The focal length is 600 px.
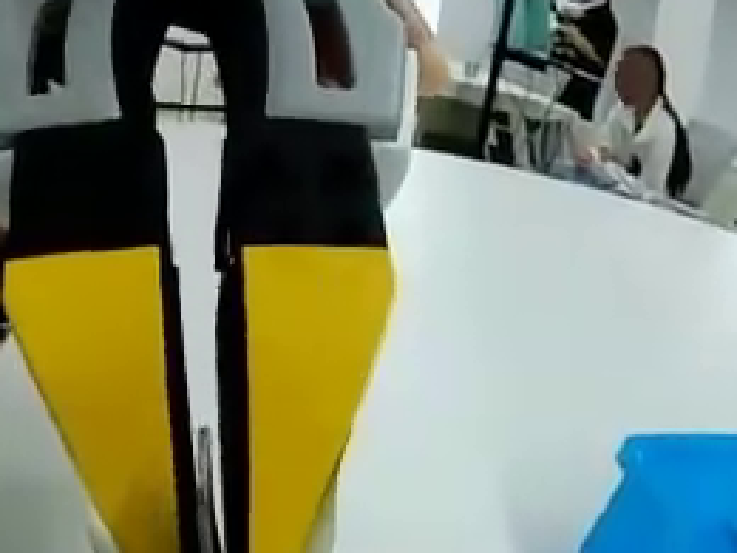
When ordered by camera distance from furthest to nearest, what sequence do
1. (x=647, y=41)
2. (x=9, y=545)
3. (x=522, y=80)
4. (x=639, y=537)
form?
1. (x=647, y=41)
2. (x=522, y=80)
3. (x=639, y=537)
4. (x=9, y=545)

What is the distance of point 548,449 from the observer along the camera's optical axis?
0.264m

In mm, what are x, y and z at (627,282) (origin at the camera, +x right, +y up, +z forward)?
(235, 4, 506)

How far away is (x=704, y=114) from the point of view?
140.34 inches

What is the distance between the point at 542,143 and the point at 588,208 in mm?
1713

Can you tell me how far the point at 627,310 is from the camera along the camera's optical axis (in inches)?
17.61

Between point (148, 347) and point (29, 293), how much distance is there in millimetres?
17

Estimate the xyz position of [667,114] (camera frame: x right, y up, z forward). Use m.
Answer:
(1.159, 0.650, 2.043)

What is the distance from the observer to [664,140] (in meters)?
2.079

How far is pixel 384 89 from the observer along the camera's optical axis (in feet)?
0.309

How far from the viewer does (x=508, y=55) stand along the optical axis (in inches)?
73.79

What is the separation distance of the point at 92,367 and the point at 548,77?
7.728 feet

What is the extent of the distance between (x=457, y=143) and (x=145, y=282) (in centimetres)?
236.6

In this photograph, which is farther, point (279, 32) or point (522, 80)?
point (522, 80)

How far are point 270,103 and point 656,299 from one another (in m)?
0.488

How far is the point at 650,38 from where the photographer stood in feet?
13.286

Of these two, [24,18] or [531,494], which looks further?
[531,494]

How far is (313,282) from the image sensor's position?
76 millimetres

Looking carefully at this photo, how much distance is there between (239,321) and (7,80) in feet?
0.175

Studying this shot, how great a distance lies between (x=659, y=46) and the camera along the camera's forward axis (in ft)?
12.629

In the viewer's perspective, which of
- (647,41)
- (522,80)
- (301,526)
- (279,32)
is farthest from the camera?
(647,41)

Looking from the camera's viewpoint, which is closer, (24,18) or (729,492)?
(24,18)

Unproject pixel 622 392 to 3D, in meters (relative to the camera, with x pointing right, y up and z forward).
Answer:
(0.152, -0.060, 0.327)
